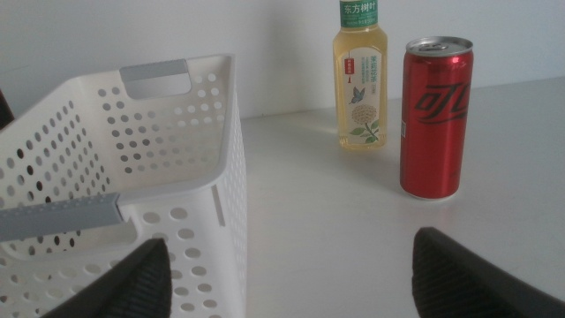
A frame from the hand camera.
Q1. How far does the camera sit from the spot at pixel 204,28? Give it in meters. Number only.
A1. 0.559

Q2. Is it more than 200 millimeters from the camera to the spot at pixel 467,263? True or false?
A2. false

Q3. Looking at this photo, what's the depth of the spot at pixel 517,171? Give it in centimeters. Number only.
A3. 41.8

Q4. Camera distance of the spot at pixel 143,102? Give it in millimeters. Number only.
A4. 437

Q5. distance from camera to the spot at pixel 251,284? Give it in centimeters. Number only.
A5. 33.0

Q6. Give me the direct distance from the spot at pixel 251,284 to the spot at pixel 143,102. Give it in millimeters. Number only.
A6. 234

